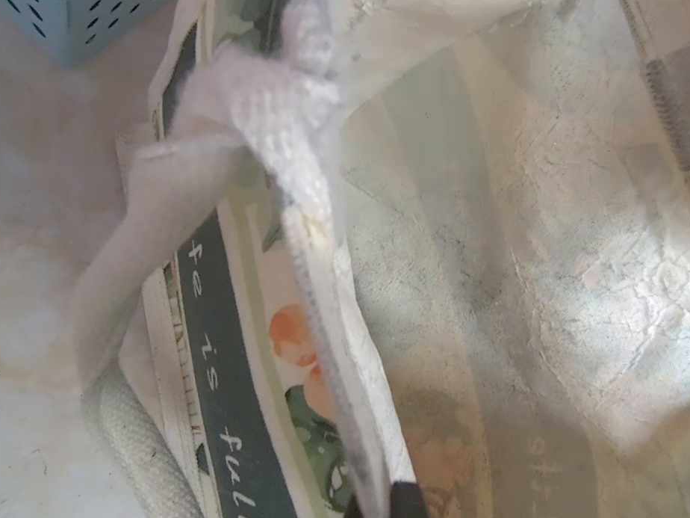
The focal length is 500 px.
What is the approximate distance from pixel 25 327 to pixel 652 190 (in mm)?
287

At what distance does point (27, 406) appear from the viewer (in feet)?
0.819

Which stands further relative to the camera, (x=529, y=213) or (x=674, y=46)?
(x=529, y=213)

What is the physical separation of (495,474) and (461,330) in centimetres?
6.0

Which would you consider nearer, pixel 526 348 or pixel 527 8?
pixel 527 8

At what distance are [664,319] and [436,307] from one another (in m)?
0.094

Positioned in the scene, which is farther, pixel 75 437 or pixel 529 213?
pixel 75 437

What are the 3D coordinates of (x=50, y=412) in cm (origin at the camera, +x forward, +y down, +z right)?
(25.3, 6.8, -14.0)

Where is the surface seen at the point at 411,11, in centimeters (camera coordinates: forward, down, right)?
(16.7, -7.9, 2.4)

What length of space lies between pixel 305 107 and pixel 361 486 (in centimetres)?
5.4

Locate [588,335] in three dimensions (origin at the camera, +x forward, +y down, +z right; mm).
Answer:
(210, 30, 106)

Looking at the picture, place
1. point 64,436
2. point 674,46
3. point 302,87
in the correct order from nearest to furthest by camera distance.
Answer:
point 302,87 → point 674,46 → point 64,436

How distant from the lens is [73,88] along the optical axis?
0.276 metres

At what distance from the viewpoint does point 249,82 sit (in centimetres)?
7.1

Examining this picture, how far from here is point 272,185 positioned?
0.241 feet

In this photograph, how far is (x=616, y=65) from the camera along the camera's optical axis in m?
0.173

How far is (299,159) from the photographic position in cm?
7.1

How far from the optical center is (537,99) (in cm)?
19.6

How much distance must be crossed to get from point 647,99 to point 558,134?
0.034 m

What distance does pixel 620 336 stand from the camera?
0.205 meters

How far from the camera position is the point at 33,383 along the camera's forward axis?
0.252m

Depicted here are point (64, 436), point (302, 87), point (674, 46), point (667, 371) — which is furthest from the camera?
point (64, 436)

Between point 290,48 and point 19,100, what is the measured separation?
0.833 feet
